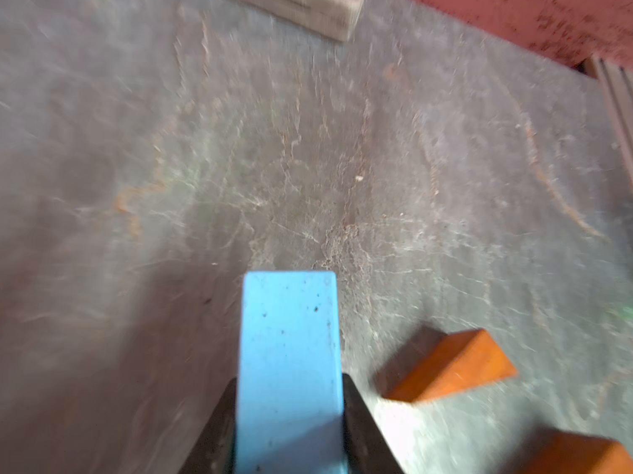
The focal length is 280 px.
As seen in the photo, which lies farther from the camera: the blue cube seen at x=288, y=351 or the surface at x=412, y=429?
The surface at x=412, y=429
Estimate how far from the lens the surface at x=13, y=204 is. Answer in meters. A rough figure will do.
About 0.14 meters
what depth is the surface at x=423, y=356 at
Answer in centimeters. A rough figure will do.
About 18 centimeters
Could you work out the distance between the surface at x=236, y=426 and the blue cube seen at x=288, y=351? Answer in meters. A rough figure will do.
About 0.02 meters
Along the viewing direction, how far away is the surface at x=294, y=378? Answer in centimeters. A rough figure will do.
About 8 centimeters
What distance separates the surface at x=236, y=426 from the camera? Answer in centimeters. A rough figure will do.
About 7 centimeters
